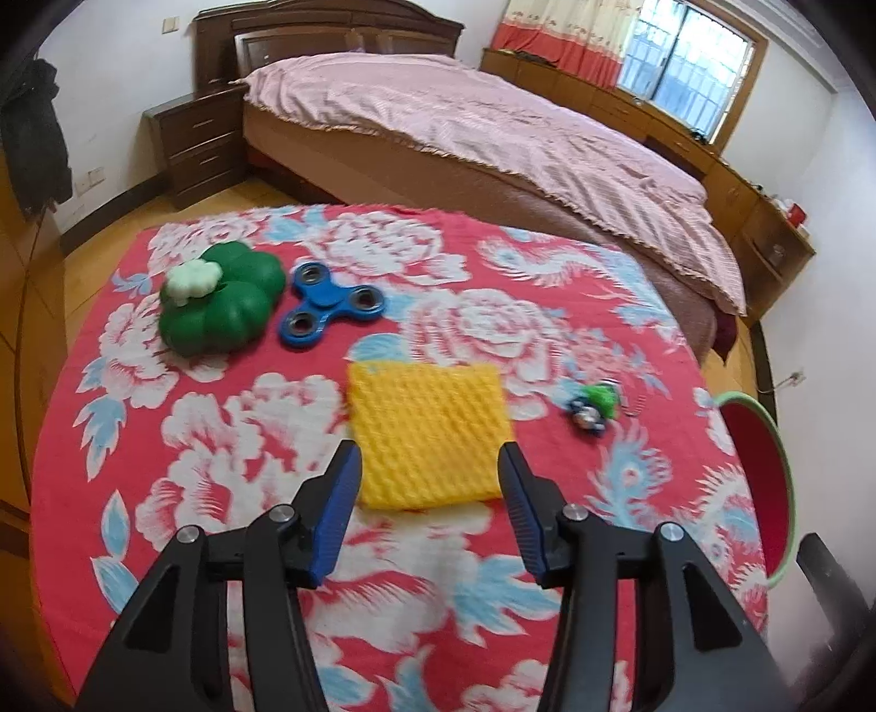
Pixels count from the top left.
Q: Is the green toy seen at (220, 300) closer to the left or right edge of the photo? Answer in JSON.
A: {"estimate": "left"}
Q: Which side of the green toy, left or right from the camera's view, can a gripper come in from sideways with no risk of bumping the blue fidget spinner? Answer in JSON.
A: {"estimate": "left"}
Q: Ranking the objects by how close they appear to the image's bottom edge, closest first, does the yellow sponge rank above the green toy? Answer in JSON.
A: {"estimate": "yes"}
